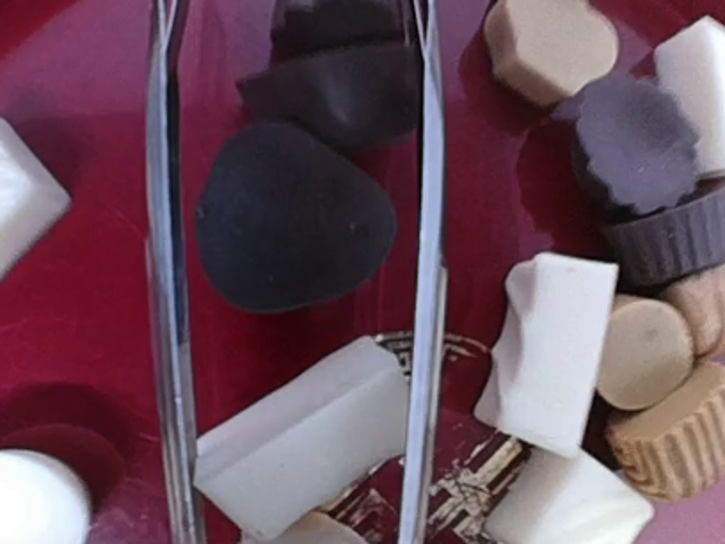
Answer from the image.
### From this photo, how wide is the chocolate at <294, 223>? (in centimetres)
3.0

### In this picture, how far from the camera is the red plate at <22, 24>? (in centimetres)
11.9

